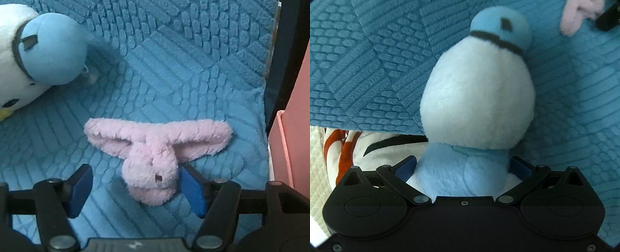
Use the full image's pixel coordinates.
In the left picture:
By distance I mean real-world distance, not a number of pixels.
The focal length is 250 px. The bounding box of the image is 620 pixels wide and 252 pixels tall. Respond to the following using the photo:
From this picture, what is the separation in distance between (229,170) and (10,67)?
0.205 metres

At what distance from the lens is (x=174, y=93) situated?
0.235m

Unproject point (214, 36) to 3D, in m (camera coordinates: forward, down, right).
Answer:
(0.204, -0.078, 0.053)

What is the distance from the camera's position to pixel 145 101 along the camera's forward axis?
234mm

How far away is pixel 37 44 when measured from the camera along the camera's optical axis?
17.4 cm

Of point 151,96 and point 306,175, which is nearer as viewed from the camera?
point 306,175

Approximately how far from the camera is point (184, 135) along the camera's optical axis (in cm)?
17.0

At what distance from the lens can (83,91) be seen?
0.244m

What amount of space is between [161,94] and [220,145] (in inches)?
3.26

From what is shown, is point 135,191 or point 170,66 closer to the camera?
point 135,191

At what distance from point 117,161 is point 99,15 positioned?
135mm

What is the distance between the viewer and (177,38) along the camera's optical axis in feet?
0.704

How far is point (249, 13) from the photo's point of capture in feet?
0.582

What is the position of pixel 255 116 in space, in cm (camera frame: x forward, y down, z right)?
(20.3, -0.8, 8.7)

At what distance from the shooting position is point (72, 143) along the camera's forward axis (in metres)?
0.212

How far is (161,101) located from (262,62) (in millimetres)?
100

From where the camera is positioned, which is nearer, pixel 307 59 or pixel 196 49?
pixel 307 59
